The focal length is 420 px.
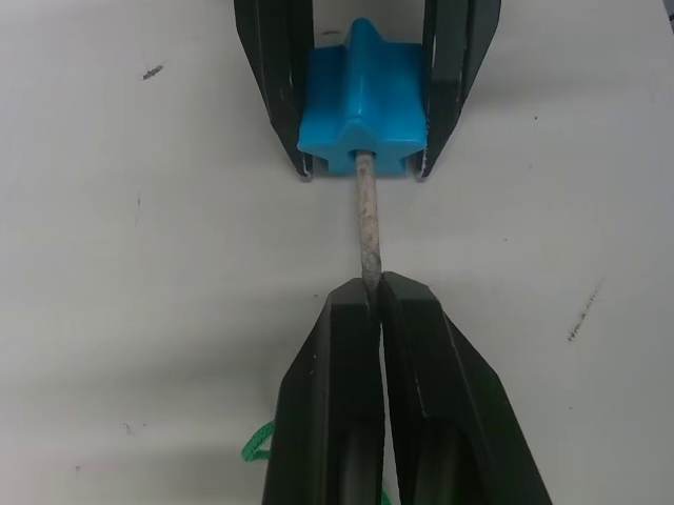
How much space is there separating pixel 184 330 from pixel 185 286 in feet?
0.043

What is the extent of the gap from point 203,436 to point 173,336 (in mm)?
29

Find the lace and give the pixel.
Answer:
(367, 216)

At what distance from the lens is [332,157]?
0.113m

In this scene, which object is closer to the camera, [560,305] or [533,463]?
[533,463]

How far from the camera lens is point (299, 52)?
10.6cm

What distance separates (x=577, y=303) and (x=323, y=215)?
7.5cm

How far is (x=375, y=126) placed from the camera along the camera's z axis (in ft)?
0.333

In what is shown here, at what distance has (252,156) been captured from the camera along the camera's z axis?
13.1 centimetres

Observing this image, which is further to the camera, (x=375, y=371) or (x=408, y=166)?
(x=408, y=166)

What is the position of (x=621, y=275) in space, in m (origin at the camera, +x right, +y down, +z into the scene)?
(0.078, 0.007, 0.113)

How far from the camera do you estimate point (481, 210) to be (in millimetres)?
120

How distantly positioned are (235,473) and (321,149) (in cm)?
8.9

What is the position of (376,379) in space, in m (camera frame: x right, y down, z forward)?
(0.006, 0.019, 0.062)

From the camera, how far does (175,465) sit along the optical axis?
113 millimetres

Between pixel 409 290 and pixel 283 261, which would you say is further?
pixel 283 261

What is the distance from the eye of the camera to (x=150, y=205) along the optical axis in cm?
13.2

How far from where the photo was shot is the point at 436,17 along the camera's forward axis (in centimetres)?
8.9
